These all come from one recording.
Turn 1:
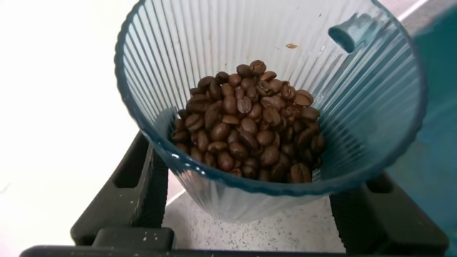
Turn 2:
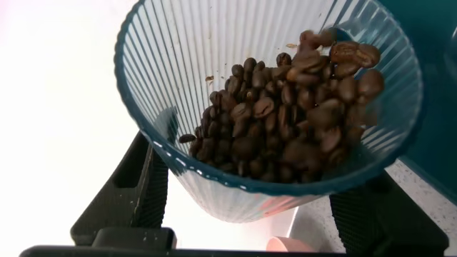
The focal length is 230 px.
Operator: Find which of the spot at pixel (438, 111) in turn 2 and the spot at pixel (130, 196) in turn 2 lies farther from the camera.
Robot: spot at pixel (438, 111) in turn 2
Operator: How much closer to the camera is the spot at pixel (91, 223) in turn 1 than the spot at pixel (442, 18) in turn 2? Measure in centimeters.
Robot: 9.8
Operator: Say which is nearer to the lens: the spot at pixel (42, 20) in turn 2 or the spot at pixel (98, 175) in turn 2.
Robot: spot at pixel (42, 20) in turn 2
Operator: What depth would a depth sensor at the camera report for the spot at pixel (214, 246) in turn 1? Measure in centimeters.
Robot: 31.3
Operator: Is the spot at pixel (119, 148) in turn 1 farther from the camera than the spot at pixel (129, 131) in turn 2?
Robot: No
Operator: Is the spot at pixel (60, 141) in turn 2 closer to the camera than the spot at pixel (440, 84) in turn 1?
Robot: No
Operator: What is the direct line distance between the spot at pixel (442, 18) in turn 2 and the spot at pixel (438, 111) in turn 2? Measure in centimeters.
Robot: 6.7
